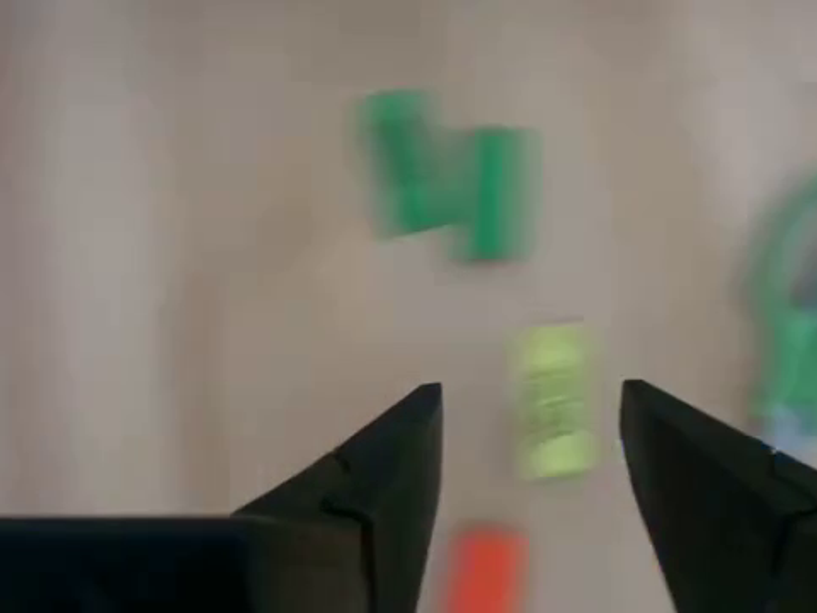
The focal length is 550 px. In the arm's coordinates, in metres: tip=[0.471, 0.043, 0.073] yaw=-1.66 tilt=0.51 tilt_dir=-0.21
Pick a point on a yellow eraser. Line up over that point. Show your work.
Yellow eraser: pixel (552, 404)
Where the gripper would land: (492, 399)
Offset right in the picture ≈ 0.020 m
Offset up in the picture ≈ -0.002 m
Picture right, in the arm's axes = (cos(yaw), sin(yaw)) = (cos(-1.66), sin(-1.66)) = (-0.089, -0.996)
Picture up, in the arm's axes = (-sin(yaw), cos(yaw)) = (0.996, -0.089)
Move = offset right * picture right + offset up * picture up = 0.020 * (-0.089, -0.996) + (-0.002) * (0.996, -0.089) = (-0.004, -0.020) m
Target = tip + move = (0.471, 0.043) + (-0.004, -0.020) = (0.467, 0.023) m
Length of the move = sqrt((-0.004)^2 + (-0.020)^2) = 0.02040 m
Lined up before moving (within 0.02 m)? 0.02040 >= 0.02, so no
